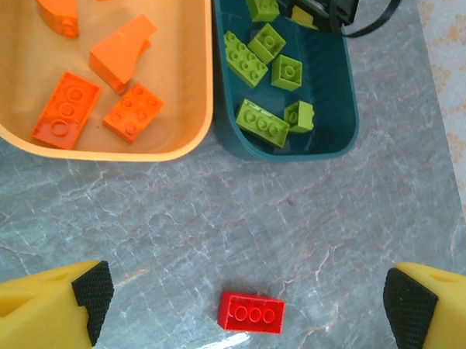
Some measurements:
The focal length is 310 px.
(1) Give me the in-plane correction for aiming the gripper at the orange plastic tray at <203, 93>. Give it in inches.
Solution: left 1.6 inches, up 0.4 inches
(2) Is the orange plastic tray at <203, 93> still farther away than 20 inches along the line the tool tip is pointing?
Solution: no
